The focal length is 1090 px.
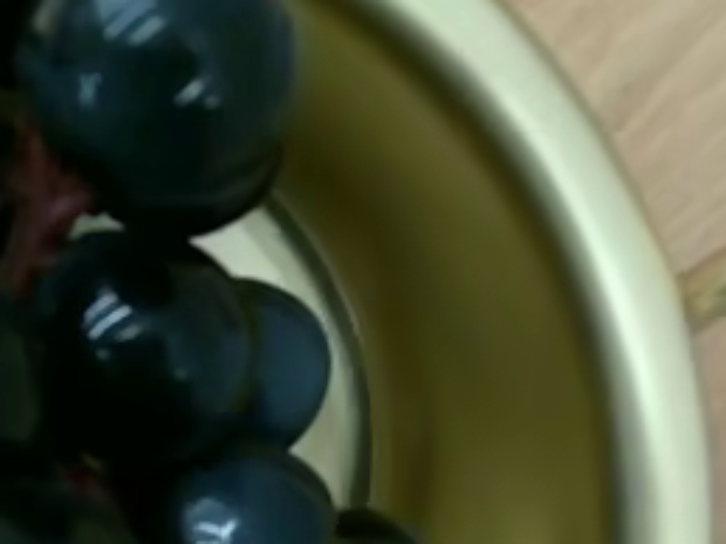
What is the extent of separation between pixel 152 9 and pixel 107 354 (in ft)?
0.096

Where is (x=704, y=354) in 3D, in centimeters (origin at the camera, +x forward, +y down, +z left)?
(21.3, 1.6, -6.5)

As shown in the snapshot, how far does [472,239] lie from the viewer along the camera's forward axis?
0.139 meters

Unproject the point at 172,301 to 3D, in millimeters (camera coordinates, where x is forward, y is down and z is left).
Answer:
(93, 3, 16)

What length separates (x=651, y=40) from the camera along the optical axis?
8.16 inches

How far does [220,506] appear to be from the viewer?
95 millimetres

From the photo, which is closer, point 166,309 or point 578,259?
point 166,309

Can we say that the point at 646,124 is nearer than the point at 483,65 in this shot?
No

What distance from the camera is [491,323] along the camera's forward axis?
0.478ft

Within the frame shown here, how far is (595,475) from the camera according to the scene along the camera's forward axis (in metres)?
0.132

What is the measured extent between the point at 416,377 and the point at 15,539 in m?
0.101

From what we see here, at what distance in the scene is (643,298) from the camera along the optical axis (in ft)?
0.412

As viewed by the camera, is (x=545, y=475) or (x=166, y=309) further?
(x=545, y=475)

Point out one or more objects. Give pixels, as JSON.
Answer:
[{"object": "grapes", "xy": [21, 357]}]

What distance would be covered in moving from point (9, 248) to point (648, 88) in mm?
145

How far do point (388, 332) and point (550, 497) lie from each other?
0.044 meters

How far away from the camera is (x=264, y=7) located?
84mm

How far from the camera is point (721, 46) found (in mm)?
212
